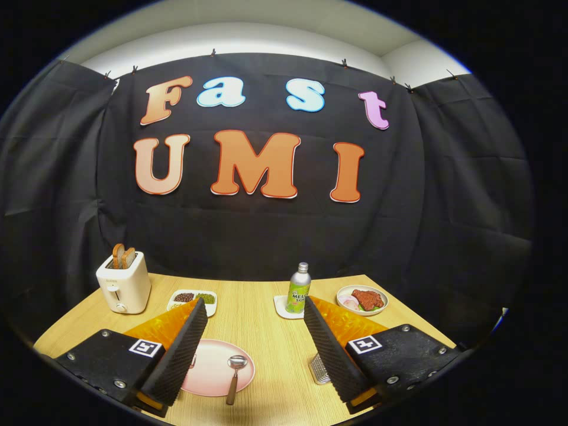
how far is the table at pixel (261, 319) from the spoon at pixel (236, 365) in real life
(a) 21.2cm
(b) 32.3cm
(a)
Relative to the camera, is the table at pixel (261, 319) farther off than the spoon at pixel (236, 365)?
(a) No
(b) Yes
(b)
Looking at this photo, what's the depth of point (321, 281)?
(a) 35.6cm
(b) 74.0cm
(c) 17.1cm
(b)
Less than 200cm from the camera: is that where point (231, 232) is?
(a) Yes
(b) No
(a)
